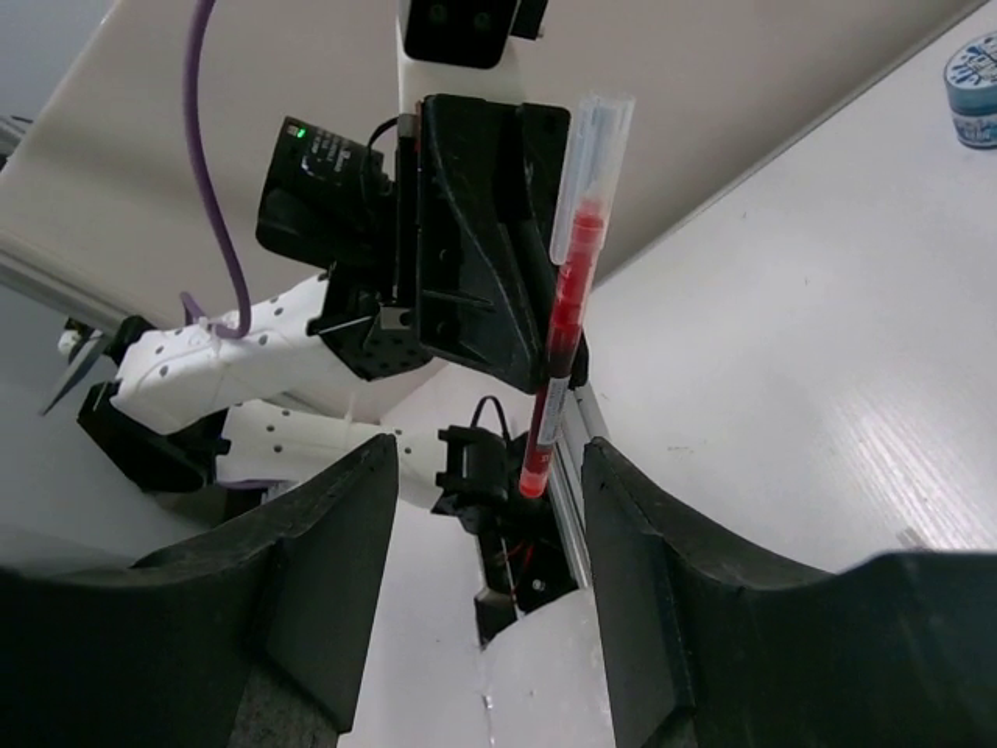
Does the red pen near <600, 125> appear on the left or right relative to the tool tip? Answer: right
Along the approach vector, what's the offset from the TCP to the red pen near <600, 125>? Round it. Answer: around 2 in
